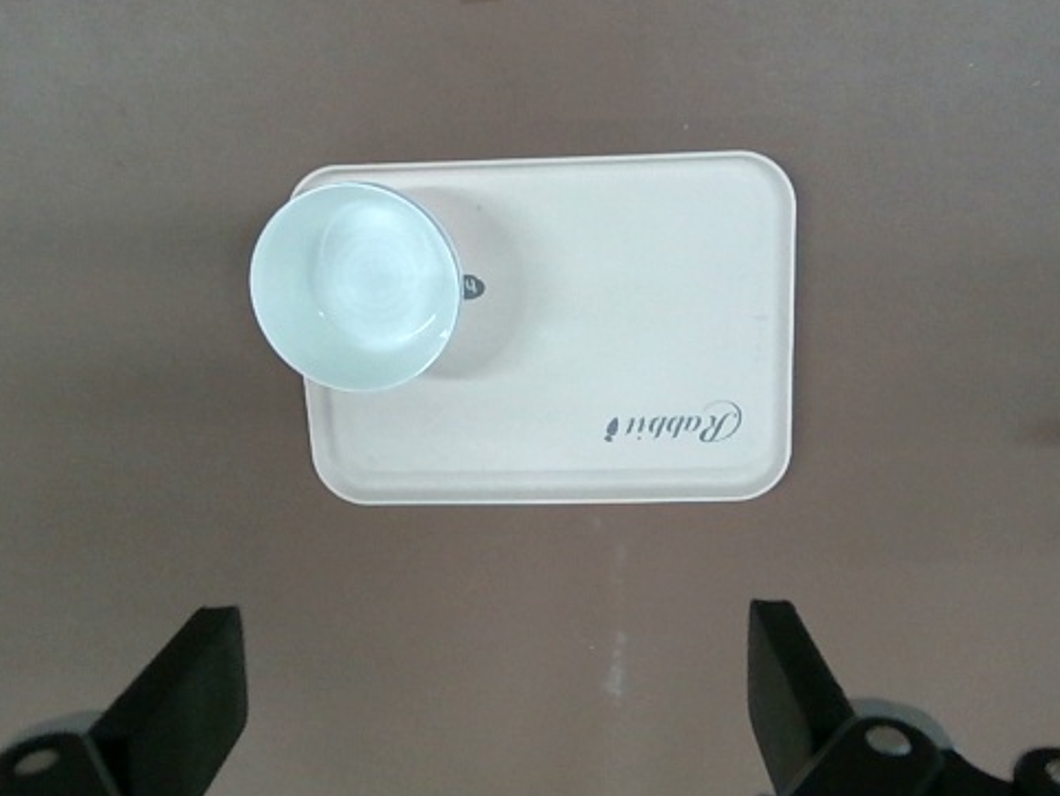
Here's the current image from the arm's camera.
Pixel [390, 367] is 43 millimetres above the table.
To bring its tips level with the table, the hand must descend 375 millimetres.
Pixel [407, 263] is 17 millimetres above the table.
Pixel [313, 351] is 48 millimetres above the table.
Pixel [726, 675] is 0 millimetres above the table.
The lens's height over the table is 520 millimetres.
